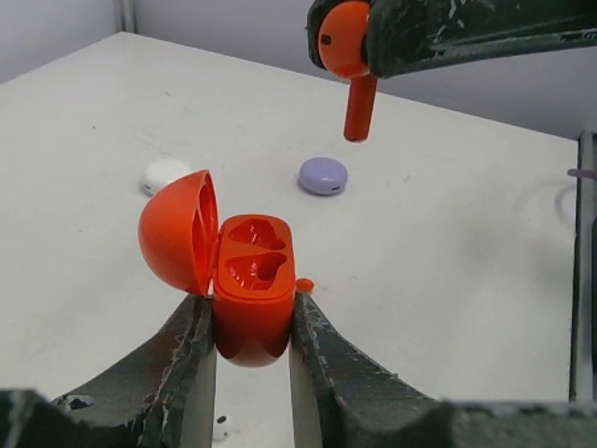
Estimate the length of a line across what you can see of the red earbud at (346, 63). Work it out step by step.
Actual size ≈ 3.1 cm
Edge pixels: (341, 2), (354, 141)
Apparent size = √((354 − 341)² + (141 − 2)²) = 140 px
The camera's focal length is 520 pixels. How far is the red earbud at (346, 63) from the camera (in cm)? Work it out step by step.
Distance from the camera = focal length × actual size / apparent size = 520 × 3.1 / 140 = 11.5 cm
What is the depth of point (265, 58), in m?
0.82
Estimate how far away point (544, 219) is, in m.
0.51
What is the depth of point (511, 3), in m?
0.11
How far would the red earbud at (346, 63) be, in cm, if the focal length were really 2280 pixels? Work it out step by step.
Distance from the camera = focal length × actual size / apparent size = 2280 × 3.1 / 140 = 50.5 cm
